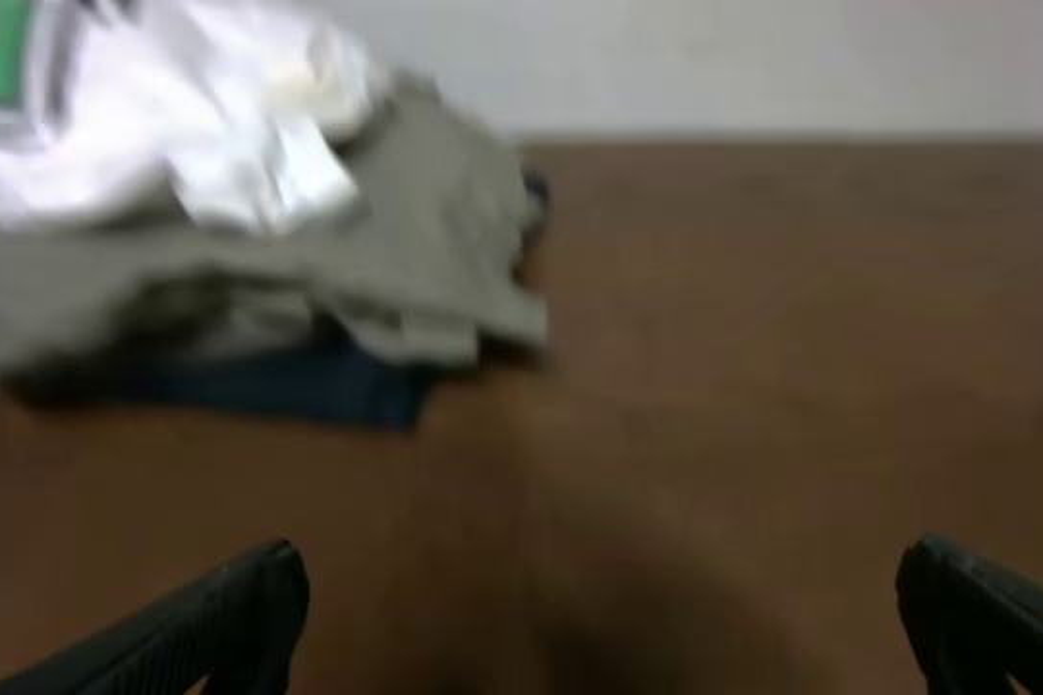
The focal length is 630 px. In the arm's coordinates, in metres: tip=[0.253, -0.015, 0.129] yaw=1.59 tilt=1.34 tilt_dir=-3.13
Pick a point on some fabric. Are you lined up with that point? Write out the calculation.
Fabric: at (400, 271)
Going straight down, the gripper lands: below the picture
Offset right in the picture ~ -0.084 m
Offset up in the picture ~ 0.173 m
Picture right, in the arm's axes = (cos(yaw), sin(yaw)) = (cos(1.59), sin(1.59)) = (-0.019, 1.000)
Picture up, in the arm's axes = (-sin(yaw), cos(yaw)) = (-1.000, -0.019)
Move = offset right * picture right + offset up * picture up = -0.084 * (-0.019, 1.000) + 0.173 * (-1.000, -0.019) = (-0.171, -0.087) m
New position = tip + move = (0.253, -0.015) + (-0.171, -0.087) = (0.082, -0.102) m
Length of the move = sqrt((-0.171)**2 + (-0.087)**2) = 0.192 m
Lined up (within 0.02 m)? 0.192 >= 0.02, so no
